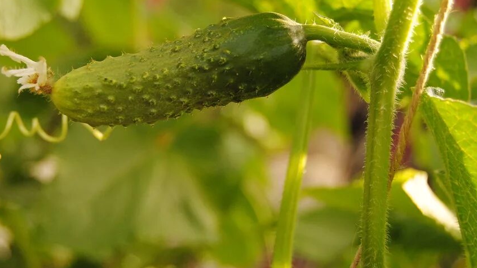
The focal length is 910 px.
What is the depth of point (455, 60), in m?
0.371
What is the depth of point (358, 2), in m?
0.363
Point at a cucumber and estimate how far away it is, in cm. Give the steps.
Position in the image: (185, 74)
Endpoints: (57, 106), (305, 41)
Size in the image = sqrt((305 - 57)^2 + (106 - 41)^2) = 256 px
Physical size: about 8.5 cm
Depth = focal length * physical size / size in the image = 910 * 8.5 / 256 = 30.2 cm
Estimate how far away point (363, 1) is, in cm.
36.2
